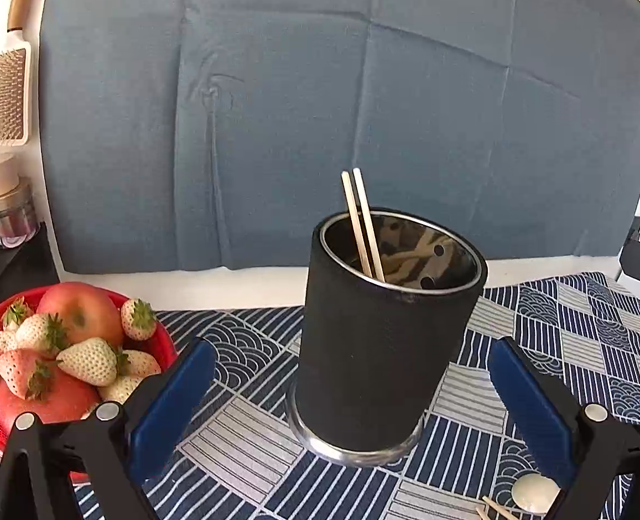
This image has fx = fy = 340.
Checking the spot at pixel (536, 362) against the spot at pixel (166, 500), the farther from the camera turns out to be the spot at pixel (536, 362).
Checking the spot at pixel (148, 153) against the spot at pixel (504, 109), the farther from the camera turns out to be the spot at pixel (504, 109).
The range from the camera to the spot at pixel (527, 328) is 38.3 cm.
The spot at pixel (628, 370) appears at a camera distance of 30.6 cm.
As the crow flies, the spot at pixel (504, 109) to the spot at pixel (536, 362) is 33.0 cm.
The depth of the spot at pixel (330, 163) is 37.5 cm.
